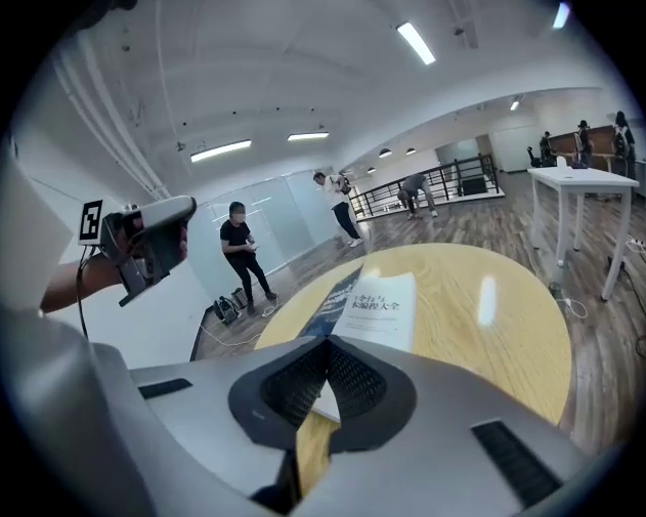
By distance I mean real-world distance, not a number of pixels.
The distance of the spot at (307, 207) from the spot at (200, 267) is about 339 centimetres.
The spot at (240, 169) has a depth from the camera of 339 centimetres.
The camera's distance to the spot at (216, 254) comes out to 326 centimetres.
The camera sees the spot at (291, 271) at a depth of 347 centimetres.
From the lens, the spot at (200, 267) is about 305 centimetres away.
